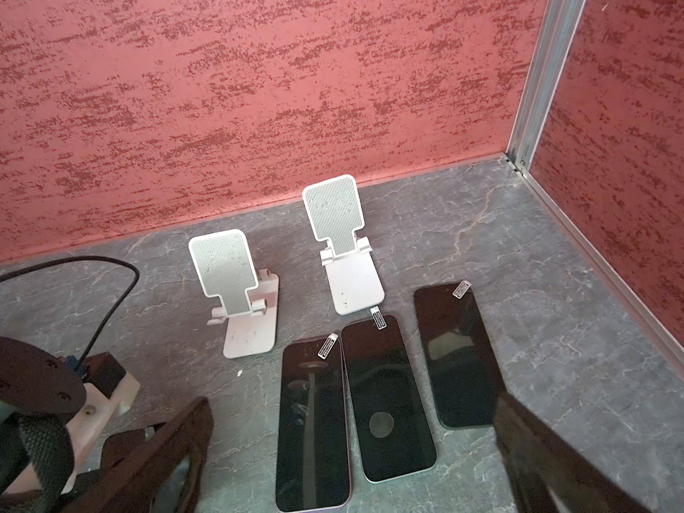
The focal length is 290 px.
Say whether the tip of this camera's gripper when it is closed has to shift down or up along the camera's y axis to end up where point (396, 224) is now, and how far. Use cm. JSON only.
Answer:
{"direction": "up", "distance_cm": 9.7}

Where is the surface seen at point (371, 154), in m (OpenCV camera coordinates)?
(0.053, -0.171, 0.512)

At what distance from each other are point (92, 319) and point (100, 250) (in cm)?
15.4

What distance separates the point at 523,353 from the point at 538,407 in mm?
50

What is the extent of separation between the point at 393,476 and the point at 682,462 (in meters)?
0.239

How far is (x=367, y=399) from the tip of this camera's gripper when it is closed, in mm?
227

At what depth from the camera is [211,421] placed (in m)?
0.102

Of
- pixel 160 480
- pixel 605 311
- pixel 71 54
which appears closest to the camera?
pixel 160 480

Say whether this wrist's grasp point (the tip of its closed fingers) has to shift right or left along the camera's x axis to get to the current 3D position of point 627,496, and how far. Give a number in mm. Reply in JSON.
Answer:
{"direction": "right", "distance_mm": 55}

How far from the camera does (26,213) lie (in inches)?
20.77

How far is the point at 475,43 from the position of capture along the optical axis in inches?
15.98

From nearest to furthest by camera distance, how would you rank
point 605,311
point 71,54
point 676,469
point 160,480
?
point 160,480 → point 676,469 → point 605,311 → point 71,54

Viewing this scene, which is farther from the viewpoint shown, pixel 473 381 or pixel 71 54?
pixel 71 54

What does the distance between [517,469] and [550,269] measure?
35.3 cm

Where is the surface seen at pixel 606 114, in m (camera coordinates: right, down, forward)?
(0.342, -0.171, 0.360)

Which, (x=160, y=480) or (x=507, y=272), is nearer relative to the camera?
(x=160, y=480)

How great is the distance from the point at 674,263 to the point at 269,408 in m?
0.478

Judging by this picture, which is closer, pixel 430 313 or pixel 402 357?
pixel 402 357

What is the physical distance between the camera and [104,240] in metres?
0.556

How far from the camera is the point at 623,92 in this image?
335mm

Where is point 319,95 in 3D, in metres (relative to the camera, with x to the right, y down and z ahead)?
(-0.033, -0.226, 0.432)

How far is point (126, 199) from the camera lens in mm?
529

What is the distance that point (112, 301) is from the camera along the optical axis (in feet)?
1.504

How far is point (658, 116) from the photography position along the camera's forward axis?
11.85 inches

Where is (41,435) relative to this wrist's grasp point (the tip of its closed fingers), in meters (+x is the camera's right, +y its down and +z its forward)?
(-0.140, 0.027, 0.040)

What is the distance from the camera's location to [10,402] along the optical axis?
126 millimetres

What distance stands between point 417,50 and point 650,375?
0.446 metres
